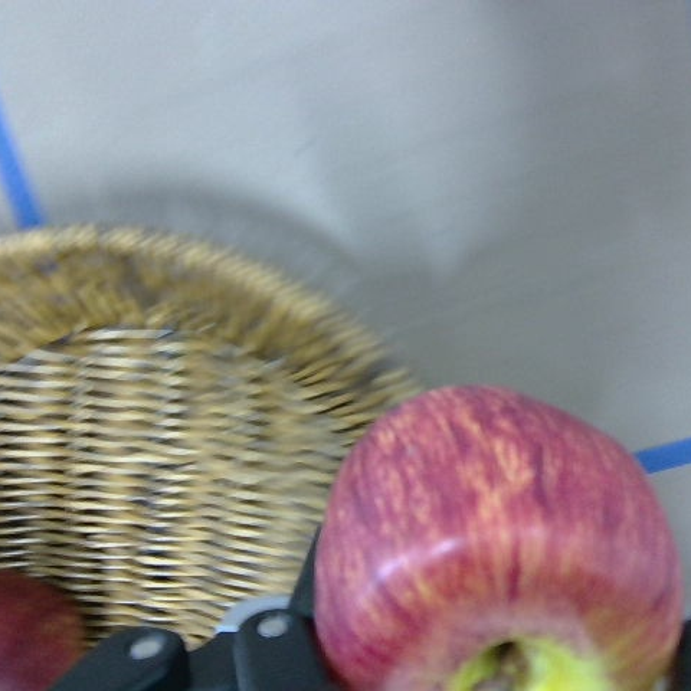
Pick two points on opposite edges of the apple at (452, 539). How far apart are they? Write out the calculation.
Actual span: about 5.8 cm
Edge pixels: (320, 539), (673, 539)
Apparent span = 673 - 320 = 353 px
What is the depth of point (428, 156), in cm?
22.4
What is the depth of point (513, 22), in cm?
21.1
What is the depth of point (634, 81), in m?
0.213
